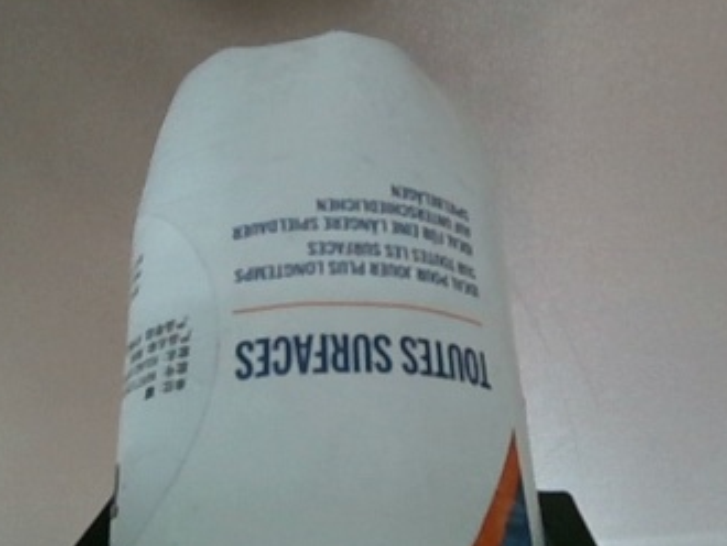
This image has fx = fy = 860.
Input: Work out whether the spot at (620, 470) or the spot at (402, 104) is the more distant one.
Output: The spot at (620, 470).
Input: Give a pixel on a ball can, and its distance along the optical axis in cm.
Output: (327, 443), 12 cm
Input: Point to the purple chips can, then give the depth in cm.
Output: Not in this picture.
